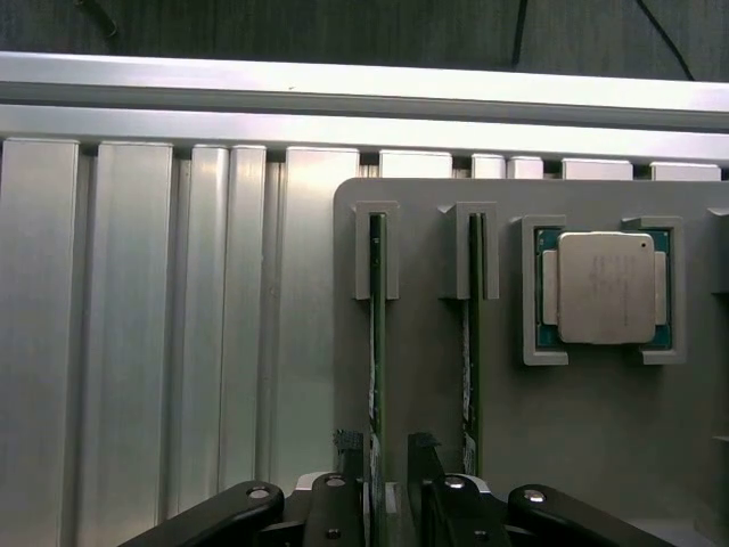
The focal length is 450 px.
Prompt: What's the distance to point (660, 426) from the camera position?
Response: 18 centimeters.

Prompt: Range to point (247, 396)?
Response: 19 centimeters.

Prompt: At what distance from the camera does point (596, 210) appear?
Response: 19 centimeters.

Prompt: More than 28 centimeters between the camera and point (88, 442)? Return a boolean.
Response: False

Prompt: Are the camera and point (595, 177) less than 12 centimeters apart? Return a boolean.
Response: False

